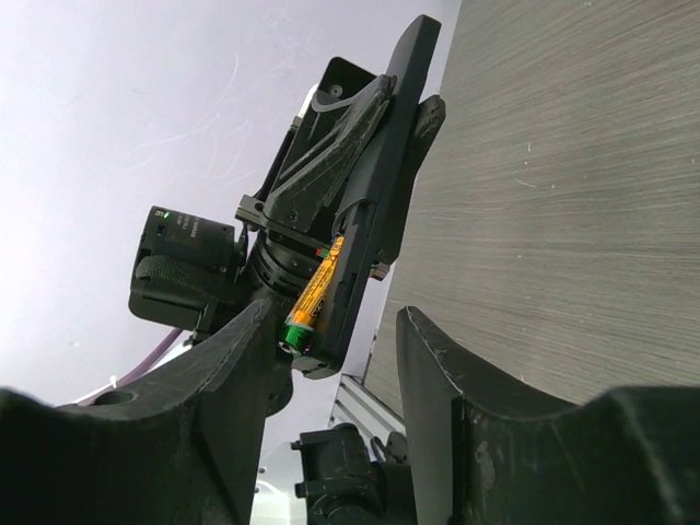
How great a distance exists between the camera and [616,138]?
393mm

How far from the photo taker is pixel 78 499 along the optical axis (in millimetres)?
46

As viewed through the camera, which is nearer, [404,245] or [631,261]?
[631,261]

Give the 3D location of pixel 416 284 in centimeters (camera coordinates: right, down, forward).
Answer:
(8.9, 3.0, 64.3)

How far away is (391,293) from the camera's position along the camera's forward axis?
0.708m

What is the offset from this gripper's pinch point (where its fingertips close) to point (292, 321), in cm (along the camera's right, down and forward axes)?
(-1.4, 0.1, 0.0)

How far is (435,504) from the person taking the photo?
9.2cm

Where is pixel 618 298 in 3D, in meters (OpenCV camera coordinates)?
(0.201, 0.027, 0.354)

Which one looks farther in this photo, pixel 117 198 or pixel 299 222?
pixel 117 198

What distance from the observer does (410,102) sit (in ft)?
0.584

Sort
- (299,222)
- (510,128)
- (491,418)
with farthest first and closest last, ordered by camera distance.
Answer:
(510,128)
(299,222)
(491,418)

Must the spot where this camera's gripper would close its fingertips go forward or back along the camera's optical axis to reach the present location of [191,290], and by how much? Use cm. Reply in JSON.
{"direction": "forward", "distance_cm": 14.1}

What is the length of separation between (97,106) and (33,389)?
0.395m

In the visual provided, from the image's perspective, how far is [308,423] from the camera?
0.784 meters

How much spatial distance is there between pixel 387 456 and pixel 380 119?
19.59 inches

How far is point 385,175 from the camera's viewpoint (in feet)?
0.540

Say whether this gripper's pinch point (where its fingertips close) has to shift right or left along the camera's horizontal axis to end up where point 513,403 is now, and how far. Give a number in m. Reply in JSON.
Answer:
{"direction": "right", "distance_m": 0.030}

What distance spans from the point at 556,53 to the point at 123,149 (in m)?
0.555

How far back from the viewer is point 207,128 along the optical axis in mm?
682

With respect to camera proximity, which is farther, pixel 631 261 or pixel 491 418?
pixel 631 261

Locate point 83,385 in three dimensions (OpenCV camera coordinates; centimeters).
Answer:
(-37.2, 17.2, 65.2)

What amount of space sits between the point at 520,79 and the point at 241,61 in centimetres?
39.5

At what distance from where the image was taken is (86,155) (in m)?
0.635

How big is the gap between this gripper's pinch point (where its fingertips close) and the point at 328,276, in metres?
0.014

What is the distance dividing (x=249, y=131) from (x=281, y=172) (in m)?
0.510

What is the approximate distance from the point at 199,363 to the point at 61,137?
665 mm

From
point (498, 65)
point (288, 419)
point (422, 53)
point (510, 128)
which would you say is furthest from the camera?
point (288, 419)
